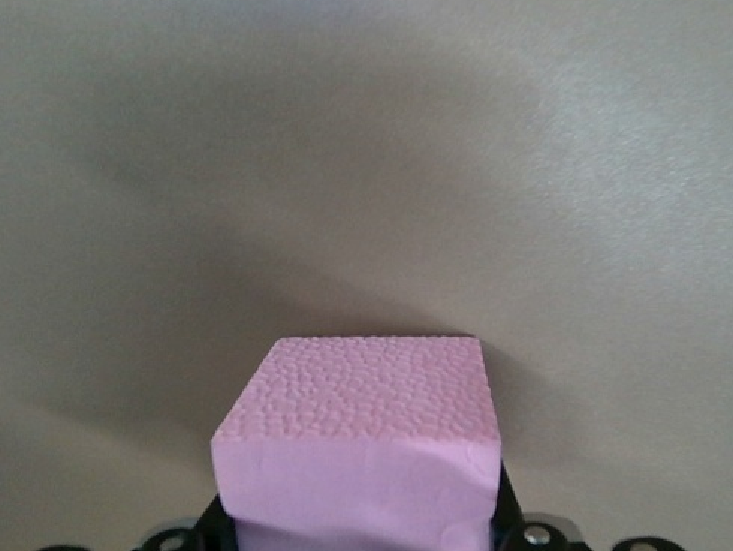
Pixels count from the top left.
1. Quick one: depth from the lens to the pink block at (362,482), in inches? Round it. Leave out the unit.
5
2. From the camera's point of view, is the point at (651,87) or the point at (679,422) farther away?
point at (679,422)
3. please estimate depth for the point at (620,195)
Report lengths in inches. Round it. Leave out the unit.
6
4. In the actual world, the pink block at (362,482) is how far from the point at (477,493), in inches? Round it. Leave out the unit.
1
